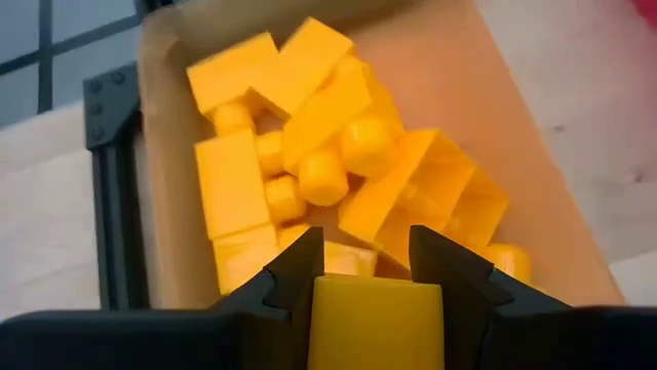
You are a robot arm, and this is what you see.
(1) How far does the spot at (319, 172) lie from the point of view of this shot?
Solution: roughly 16.8 cm
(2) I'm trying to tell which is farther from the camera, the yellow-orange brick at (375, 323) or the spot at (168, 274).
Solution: the spot at (168, 274)
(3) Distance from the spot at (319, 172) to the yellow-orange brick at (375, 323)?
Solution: roughly 10.5 cm
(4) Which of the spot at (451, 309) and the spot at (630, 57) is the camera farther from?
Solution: the spot at (630, 57)
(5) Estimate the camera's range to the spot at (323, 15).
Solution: roughly 22.2 cm
